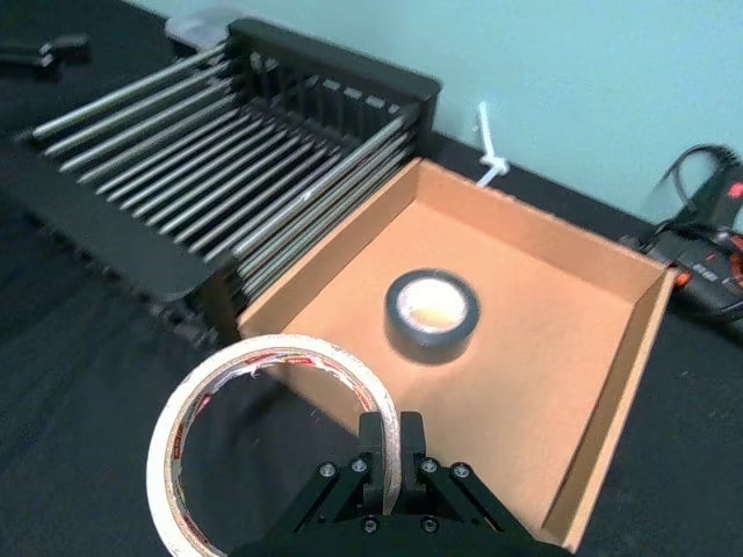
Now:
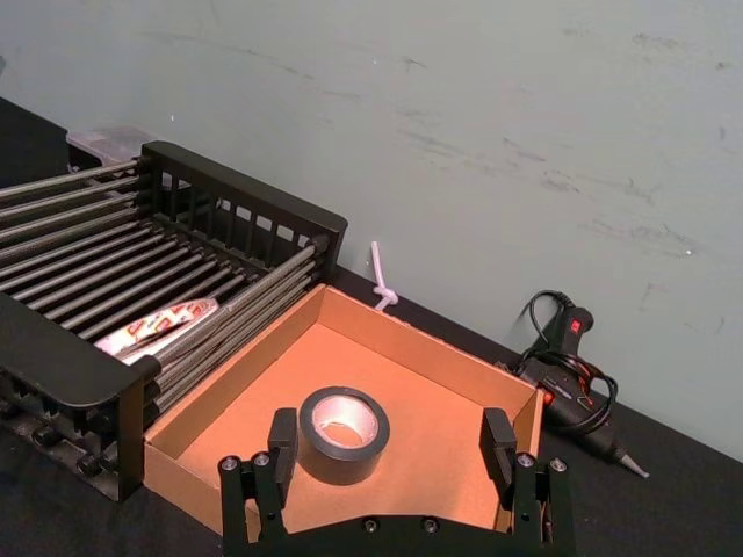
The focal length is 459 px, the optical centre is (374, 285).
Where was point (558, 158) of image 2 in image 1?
out of view
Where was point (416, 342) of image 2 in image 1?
[520, 218]
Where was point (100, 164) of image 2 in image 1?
[196, 51]
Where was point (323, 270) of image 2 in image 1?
[417, 143]
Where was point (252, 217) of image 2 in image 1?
[341, 92]
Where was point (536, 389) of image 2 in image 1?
[666, 270]
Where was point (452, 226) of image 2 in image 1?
[574, 73]
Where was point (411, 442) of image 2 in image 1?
[508, 325]
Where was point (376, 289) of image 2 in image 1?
[483, 159]
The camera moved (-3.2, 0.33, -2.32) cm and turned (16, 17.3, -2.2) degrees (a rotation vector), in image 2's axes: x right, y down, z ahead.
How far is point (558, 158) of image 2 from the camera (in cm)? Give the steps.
In image 1: out of view, so can't triangulate
Estimated depth ~ 38.4 cm
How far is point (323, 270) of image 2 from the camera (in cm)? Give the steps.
In image 1: (417, 143)
Lens distortion: small
With the camera's turn undone = (417, 143) rotated by (-16, -17.3, 2.2) degrees = (280, 274)
Parallax in x = 280 - 323 = -43 px
Pixels from centre = 280 - 374 = -94 px
Depth = (focal length * move right - pixels from centre * move ahead) / parallax = (459 * (-3.2) - (-94) * (-2.32)) / (-43) = (-1468.8 - 218.08) / (-43) = -1686.88 / (-43) = 39.2 cm
